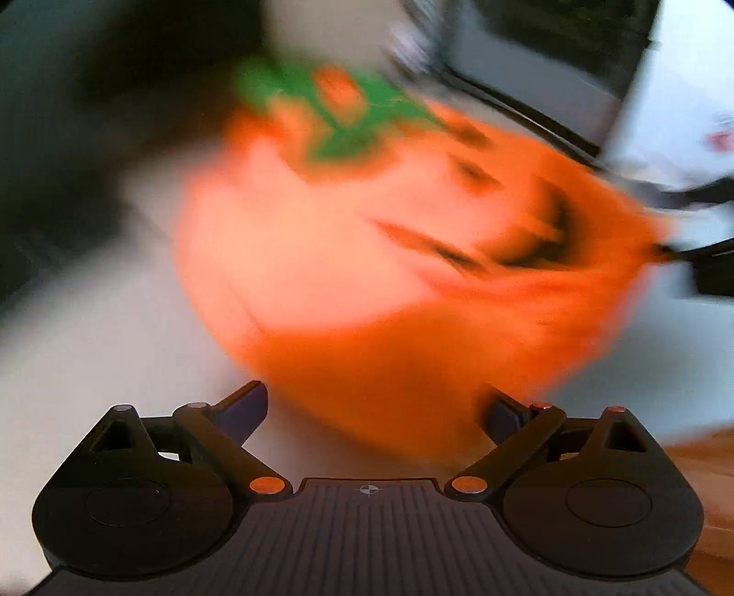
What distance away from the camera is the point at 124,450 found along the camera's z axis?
5.9cm

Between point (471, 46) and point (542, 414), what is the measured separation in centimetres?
64.1

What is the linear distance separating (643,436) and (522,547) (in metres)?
0.053

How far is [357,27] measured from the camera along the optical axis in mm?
436

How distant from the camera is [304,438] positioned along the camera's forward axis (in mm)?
173

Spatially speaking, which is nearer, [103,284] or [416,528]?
[416,528]

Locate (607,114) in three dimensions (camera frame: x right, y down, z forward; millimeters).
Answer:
(325, -268, 340)

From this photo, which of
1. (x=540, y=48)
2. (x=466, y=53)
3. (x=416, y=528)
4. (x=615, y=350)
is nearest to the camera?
(x=416, y=528)

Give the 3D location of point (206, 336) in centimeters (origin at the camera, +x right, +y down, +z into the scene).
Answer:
(-11.1, 2.0, 20.6)

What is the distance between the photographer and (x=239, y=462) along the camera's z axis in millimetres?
68

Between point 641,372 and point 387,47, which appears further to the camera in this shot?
point 387,47

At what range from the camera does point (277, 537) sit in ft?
0.150

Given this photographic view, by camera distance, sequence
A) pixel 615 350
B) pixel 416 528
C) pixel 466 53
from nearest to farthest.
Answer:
pixel 416 528, pixel 615 350, pixel 466 53

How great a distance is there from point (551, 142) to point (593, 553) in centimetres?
54.7

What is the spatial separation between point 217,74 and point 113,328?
246 millimetres

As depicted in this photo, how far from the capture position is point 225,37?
8.64 inches

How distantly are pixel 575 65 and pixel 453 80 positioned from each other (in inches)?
10.03

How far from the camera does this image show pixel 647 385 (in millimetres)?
197

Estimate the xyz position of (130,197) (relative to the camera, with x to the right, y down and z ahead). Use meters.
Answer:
(-0.285, -0.126, 0.308)

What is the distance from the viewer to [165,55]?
200 millimetres

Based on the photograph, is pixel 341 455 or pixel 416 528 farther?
pixel 341 455

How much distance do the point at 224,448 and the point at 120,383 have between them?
17.4 cm

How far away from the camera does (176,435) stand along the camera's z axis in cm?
7.9
